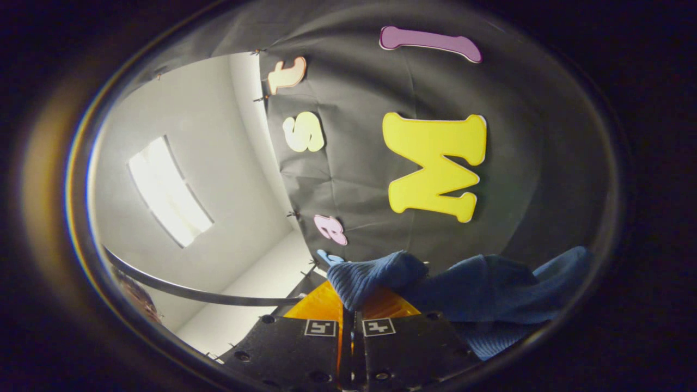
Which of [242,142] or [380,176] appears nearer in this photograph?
[380,176]

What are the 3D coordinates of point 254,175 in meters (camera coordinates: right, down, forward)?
(-1.160, -0.337, 1.882)

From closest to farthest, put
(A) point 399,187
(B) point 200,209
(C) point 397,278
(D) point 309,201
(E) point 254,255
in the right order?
(C) point 397,278
(A) point 399,187
(D) point 309,201
(B) point 200,209
(E) point 254,255

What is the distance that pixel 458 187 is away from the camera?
410 mm

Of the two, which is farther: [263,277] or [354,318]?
[263,277]

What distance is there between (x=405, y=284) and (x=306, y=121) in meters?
0.753

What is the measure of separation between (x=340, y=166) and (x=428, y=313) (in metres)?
0.651

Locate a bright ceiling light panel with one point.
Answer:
(169,190)

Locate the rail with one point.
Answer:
(207, 295)

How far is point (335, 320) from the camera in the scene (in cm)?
6.6

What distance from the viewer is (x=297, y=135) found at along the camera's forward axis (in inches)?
29.51

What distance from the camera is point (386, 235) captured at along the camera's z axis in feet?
2.187

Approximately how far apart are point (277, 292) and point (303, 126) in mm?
1945

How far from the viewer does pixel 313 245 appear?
108.1 cm

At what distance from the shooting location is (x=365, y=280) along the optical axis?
0.106 m

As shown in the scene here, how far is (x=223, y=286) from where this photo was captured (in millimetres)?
1605

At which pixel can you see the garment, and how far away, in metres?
(370, 277), 0.108 metres

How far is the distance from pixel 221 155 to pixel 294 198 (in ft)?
4.205

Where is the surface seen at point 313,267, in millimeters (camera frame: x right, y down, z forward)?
(-275, 590, 1228)

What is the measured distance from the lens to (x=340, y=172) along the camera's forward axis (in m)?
0.689
